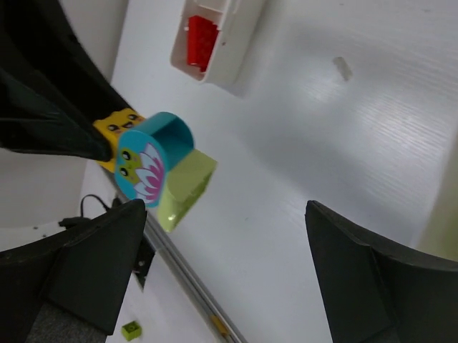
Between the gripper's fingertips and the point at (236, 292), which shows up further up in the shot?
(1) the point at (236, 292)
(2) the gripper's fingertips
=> 2
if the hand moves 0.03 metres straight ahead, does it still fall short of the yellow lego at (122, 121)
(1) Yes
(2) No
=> 1
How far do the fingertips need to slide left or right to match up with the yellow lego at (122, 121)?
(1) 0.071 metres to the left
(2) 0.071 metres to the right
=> 1
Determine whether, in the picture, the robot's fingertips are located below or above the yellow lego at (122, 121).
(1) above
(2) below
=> 2
